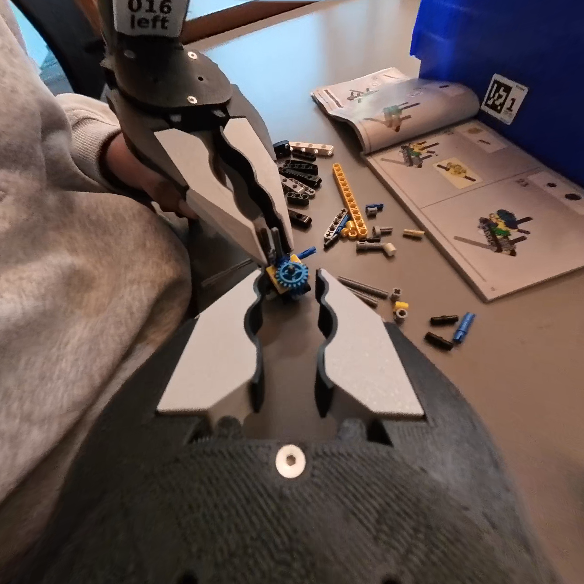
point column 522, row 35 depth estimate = 19.7 cm
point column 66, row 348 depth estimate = 14.2 cm
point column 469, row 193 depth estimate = 21.5 cm
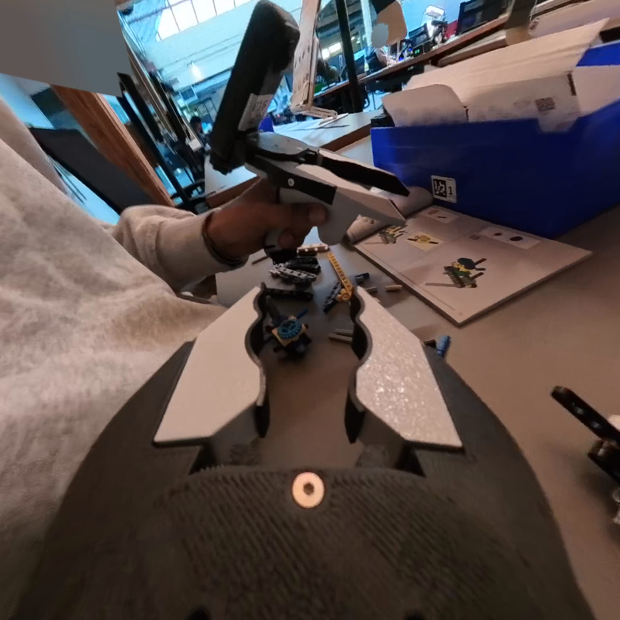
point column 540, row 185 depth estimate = 22.1 cm
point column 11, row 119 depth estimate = 21.8 cm
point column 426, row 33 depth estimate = 340.6 cm
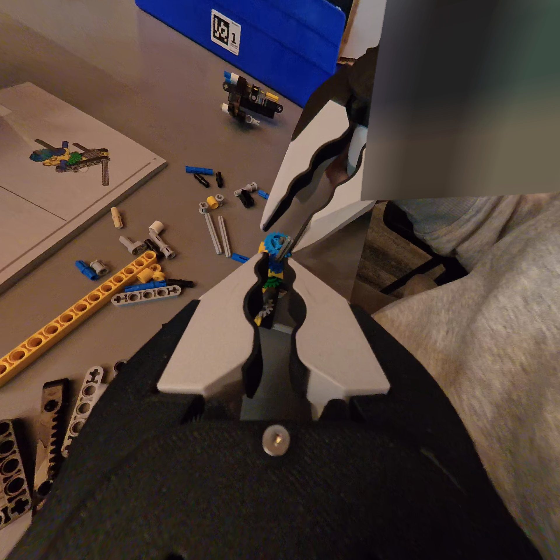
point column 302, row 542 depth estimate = 3.8 cm
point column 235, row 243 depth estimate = 19.7 cm
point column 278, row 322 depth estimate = 17.6 cm
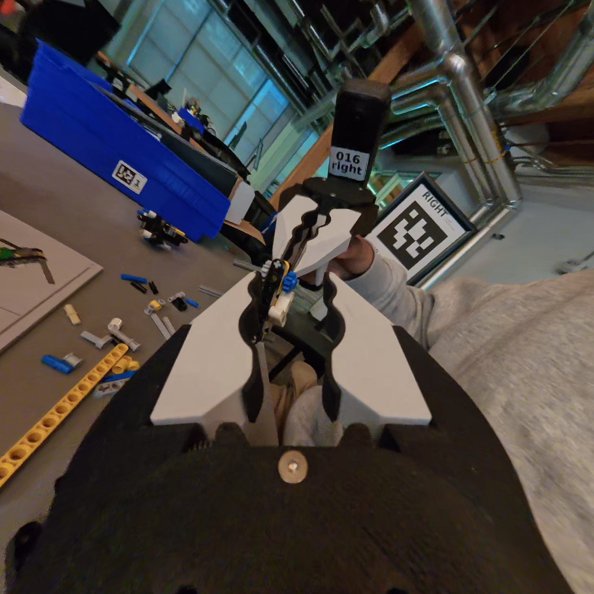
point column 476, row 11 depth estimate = 226.3 cm
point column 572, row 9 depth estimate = 187.2 cm
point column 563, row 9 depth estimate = 190.8 cm
